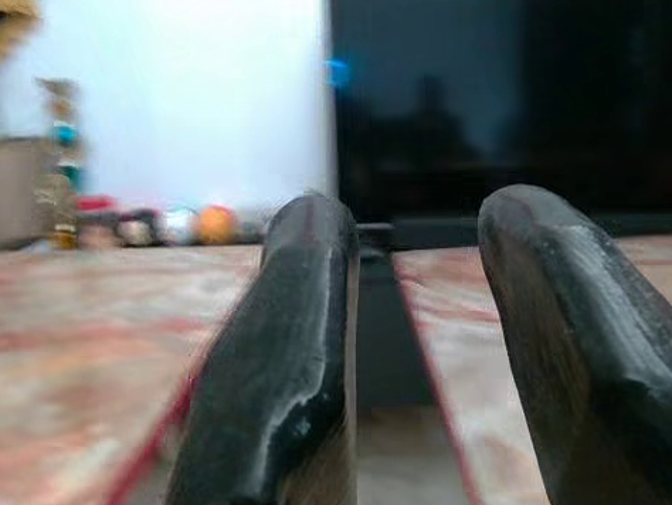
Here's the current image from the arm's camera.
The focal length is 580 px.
How far away does the spot at pixel column 562, row 292 sit from the point where this was shot?
Answer: 6.7 cm
Quick one: depth of the spot at pixel column 339, row 222?
Answer: 9.0 cm
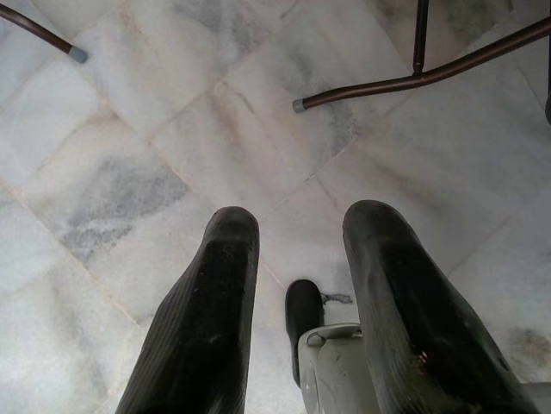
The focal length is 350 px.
How far away does the spot at pixel column 156, row 287 sit from the point where this was shot?
Answer: 65.1 cm
Quick one: depth of the spot at pixel column 129, row 147?
Answer: 68.7 cm
